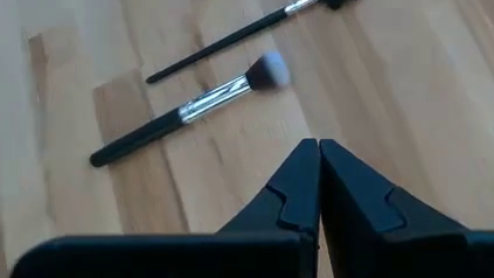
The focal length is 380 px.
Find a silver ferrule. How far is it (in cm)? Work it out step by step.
Position in the image: (235, 88)
Edge pixels: (180, 117), (247, 81)
Size in pixels = sqrt((247 - 180)**2 + (117 - 81)**2) = 76 px
Physical size ~ 4.6 cm
Distance = focal length * physical size / size in pixels = 380 * 4.6 / 76 = 23.0 cm
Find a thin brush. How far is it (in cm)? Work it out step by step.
Position in the image: (265, 76)
Edge pixels: (106, 145), (286, 65)
Size in pixels = sqrt((286 - 106)**2 + (145 - 65)**2) = 197 px
Physical size ~ 12.5 cm
Distance = focal length * physical size / size in pixels = 380 * 12.5 / 197 = 24.1 cm
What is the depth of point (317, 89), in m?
0.219
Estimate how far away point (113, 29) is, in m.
0.264
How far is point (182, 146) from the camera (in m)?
0.231
